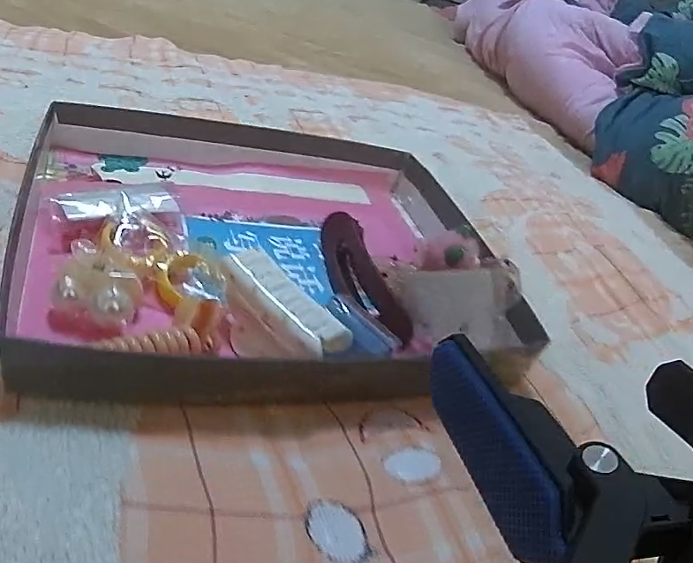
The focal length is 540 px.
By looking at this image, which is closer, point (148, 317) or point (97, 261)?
point (97, 261)

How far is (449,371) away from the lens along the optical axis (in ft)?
0.372

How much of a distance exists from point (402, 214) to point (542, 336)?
177mm

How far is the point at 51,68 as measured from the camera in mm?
442

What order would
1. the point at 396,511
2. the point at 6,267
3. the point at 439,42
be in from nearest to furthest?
1. the point at 6,267
2. the point at 396,511
3. the point at 439,42

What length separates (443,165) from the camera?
1.824 feet

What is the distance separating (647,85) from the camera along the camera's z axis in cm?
79.3

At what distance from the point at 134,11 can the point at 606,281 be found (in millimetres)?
726

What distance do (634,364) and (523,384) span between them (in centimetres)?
13.1

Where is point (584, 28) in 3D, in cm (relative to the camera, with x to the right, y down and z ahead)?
(49.4, -45.3, 91.0)

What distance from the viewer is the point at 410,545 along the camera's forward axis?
22.2cm

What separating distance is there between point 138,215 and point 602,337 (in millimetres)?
363

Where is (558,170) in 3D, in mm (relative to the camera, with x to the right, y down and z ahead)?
(305, -141, 718)

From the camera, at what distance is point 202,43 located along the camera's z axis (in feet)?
2.136

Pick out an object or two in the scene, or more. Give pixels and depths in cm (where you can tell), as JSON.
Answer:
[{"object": "orange coil hair tie", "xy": [164, 340]}, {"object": "dark red hair clip", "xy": [350, 263], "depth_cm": 35.0}, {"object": "shallow brown tray", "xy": [21, 250]}, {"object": "white comb clip", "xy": [284, 299], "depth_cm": 26.5}, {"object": "clear earring bag", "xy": [452, 299]}]

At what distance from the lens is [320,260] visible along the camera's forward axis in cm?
36.0

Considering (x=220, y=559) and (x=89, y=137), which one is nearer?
(x=220, y=559)

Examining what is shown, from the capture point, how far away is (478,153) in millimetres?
646
